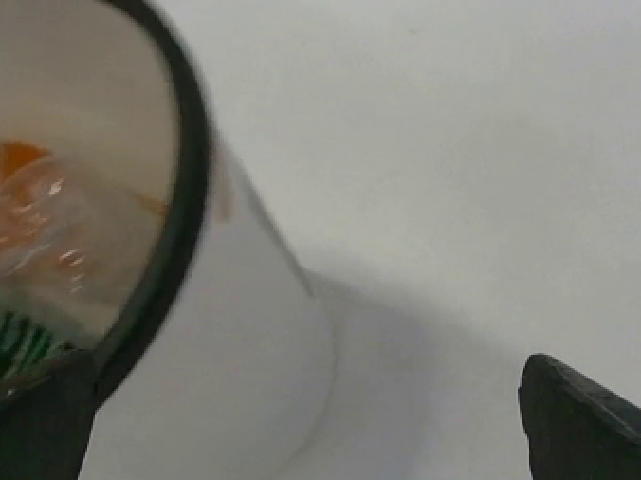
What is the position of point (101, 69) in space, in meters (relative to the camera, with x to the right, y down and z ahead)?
(-0.085, -0.066, 0.295)

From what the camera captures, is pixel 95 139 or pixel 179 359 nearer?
pixel 179 359

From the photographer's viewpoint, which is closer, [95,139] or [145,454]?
[145,454]

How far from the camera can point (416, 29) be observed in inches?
20.36

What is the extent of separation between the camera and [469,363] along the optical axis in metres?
0.42

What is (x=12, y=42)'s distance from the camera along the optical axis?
0.30 meters

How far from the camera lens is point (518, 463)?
393 mm

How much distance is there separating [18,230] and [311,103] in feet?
0.83

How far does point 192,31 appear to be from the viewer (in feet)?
1.86

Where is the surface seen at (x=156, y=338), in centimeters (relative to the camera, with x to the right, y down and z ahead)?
(-4.6, 2.8, 21.1)

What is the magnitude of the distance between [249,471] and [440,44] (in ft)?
1.00

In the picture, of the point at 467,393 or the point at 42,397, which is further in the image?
the point at 467,393

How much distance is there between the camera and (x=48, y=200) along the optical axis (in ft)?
1.05

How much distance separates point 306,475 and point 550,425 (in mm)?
313

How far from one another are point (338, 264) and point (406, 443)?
0.12 m

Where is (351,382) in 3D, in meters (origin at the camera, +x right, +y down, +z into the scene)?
(0.018, 0.084, 0.433)

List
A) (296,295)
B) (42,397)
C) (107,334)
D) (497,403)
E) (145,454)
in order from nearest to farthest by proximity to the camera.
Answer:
(42,397) → (107,334) → (145,454) → (296,295) → (497,403)

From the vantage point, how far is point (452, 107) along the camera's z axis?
1.596ft

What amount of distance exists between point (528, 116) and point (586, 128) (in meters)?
0.04

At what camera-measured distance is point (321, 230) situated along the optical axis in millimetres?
477

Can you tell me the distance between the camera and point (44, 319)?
0.993ft

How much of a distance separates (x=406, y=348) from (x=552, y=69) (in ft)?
0.67

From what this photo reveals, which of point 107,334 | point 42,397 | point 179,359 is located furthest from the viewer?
point 179,359
